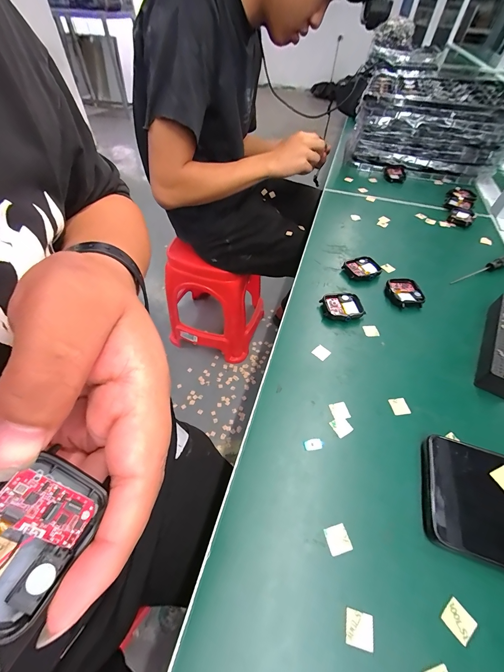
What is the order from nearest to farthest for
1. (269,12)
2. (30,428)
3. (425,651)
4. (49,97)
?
(30,428)
(425,651)
(49,97)
(269,12)

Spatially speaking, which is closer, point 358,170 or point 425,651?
point 425,651

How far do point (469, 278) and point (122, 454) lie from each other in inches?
17.98

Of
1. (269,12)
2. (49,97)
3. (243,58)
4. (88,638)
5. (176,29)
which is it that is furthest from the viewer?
(243,58)

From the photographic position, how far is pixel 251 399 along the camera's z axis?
3.407 ft

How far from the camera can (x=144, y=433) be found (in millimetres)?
104

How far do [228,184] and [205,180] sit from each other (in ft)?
0.160

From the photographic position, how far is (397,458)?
0.750 feet

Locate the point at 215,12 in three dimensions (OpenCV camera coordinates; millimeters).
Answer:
(-60, -537, 455)

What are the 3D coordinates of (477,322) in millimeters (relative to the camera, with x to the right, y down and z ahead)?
(263, -16, 319)

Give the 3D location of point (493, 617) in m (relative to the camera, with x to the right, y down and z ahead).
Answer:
(0.147, 0.171, 0.167)

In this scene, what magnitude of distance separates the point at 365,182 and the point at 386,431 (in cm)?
53.6

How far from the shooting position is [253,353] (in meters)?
1.165

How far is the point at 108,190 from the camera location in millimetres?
278

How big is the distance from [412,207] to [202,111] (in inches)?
16.82

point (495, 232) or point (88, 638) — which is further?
point (495, 232)

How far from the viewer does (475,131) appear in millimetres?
515

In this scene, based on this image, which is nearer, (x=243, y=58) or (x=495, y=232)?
(x=495, y=232)

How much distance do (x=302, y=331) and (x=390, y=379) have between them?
0.330ft

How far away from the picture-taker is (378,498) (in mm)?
208

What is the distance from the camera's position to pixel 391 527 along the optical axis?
0.643 ft

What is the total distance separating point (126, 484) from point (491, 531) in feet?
0.773

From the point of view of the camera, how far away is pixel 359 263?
0.377 metres
